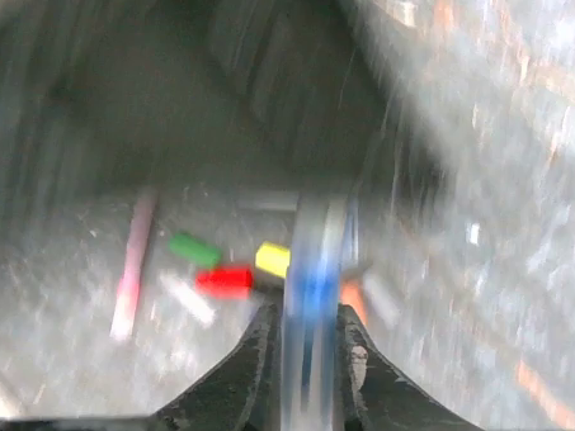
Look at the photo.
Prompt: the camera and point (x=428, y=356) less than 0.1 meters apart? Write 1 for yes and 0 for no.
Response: 0

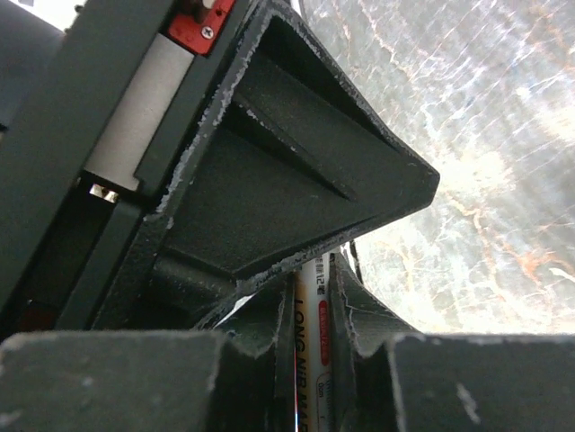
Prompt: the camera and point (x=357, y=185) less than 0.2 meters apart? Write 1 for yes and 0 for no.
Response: 1

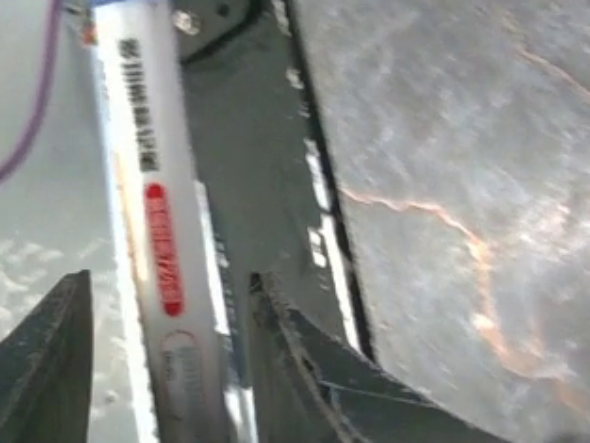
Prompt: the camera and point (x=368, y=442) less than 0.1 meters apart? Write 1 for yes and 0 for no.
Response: 1

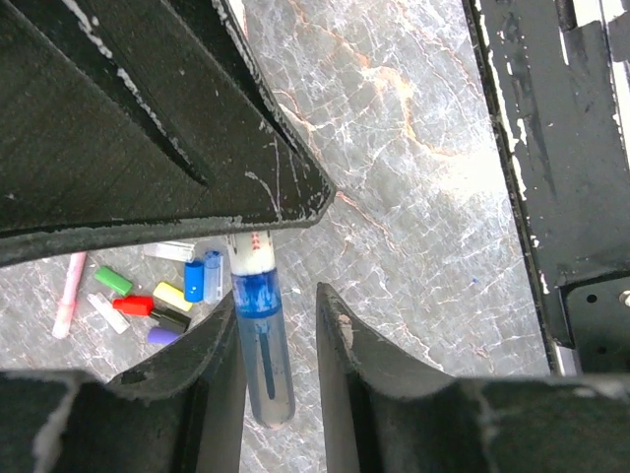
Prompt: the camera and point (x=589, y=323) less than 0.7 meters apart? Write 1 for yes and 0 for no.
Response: 1

